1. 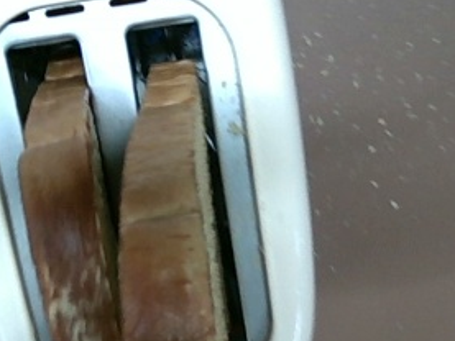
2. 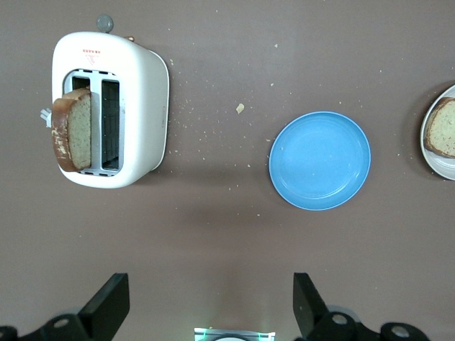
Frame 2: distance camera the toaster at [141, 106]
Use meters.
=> 0.404 m.
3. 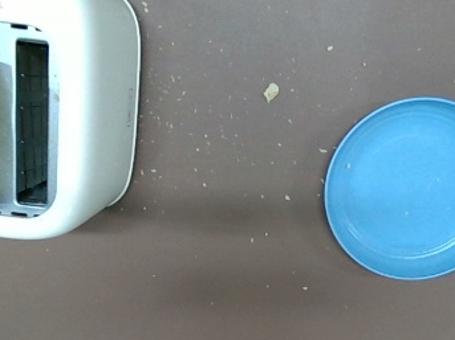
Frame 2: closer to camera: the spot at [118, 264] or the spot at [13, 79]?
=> The spot at [13, 79].
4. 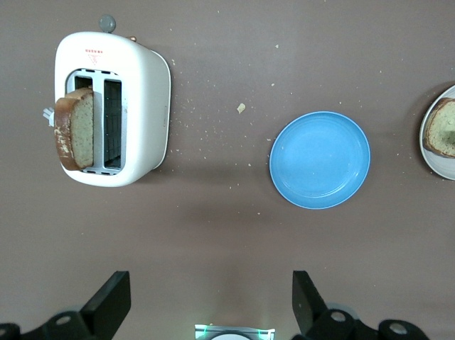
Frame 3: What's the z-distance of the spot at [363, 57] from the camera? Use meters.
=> 0.539 m.
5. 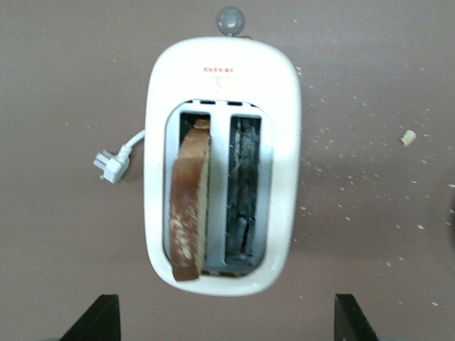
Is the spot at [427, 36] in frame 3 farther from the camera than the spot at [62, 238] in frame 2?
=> Nope.
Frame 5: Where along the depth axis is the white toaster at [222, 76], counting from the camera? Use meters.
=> 0.284 m.
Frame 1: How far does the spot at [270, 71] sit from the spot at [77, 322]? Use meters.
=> 0.110 m.
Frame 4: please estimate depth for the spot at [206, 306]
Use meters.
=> 0.660 m.
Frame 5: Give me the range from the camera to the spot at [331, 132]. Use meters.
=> 0.439 m.
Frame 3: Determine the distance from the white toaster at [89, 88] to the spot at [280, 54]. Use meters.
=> 0.216 m.
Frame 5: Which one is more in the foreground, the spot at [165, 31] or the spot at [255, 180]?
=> The spot at [255, 180].
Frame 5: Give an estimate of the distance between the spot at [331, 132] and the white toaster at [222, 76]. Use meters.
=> 0.205 m.
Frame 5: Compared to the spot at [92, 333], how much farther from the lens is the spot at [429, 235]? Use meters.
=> 0.318 m.
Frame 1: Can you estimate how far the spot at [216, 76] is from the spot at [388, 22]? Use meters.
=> 0.196 m.
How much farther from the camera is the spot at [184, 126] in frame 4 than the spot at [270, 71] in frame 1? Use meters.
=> 0.329 m.
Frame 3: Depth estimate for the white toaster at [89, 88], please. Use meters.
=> 0.414 m.
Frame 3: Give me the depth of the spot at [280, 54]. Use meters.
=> 0.544 m.
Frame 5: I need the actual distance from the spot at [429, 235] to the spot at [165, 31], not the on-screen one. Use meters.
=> 0.416 m.
